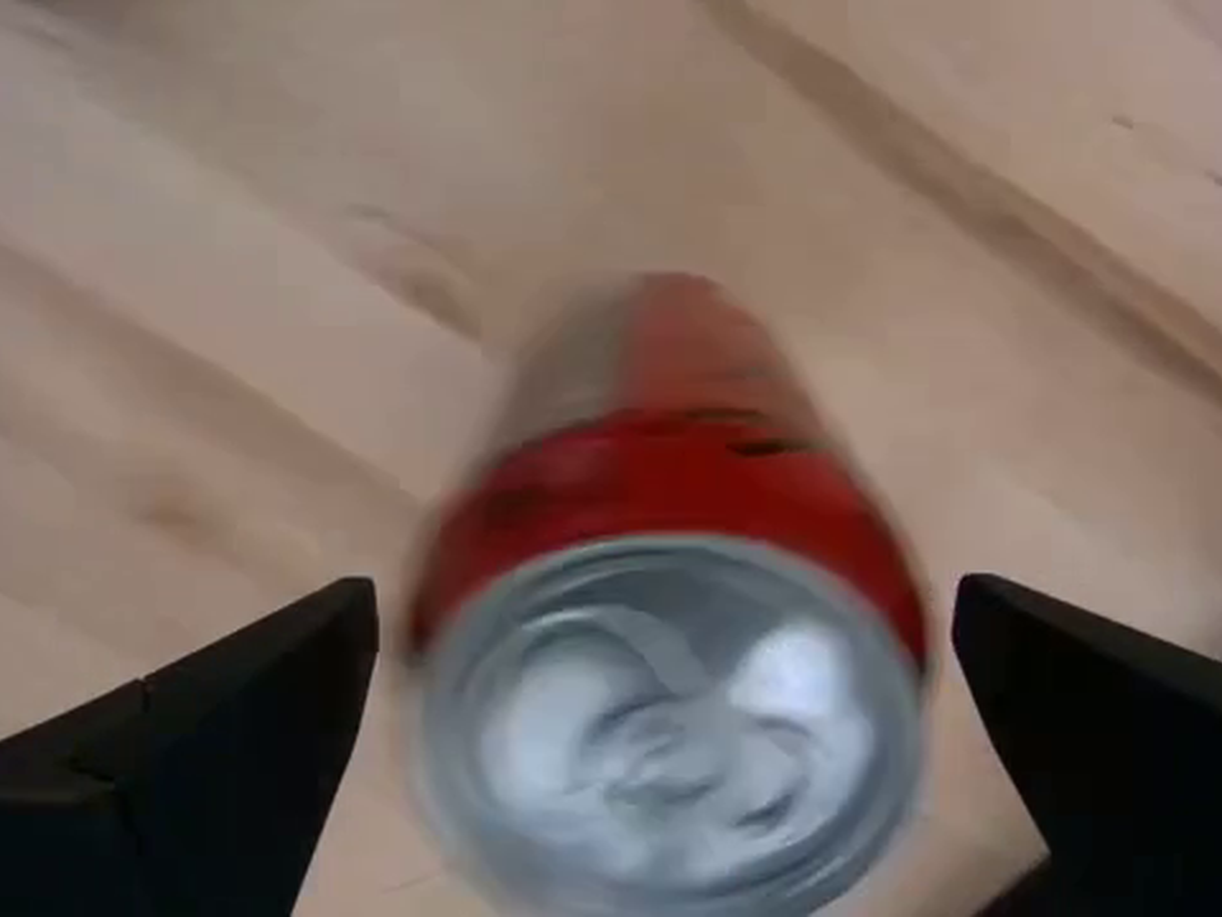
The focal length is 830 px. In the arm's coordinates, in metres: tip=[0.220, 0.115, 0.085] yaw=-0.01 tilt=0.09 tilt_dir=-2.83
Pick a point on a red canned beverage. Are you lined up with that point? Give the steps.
Red canned beverage: pixel (668, 513)
Spot straight below the gripper: (676, 602)
Offset right in the picture ≈ -0.002 m
Offset up in the picture ≈ 0.025 m
Picture right, in the arm's axes = (cos(yaw), sin(yaw)) = (cos(-0.01), sin(-0.01)) = (1.000, -0.010)
Picture up, in the arm's axes = (-sin(yaw), cos(yaw)) = (0.010, 1.000)
Move = offset right · picture right + offset up · picture up = -0.002 · (1.000, -0.010) + 0.025 · (0.010, 1.000) = (-0.002, 0.025) m
New position = tip + move = (0.220, 0.115) + (-0.002, 0.025) = (0.218, 0.140) m
Distance to move = √((-0.002)² + 0.025²) = 0.025 m
Lined up (within 0.02 m)? 0.025 ≥ 0.02, so no
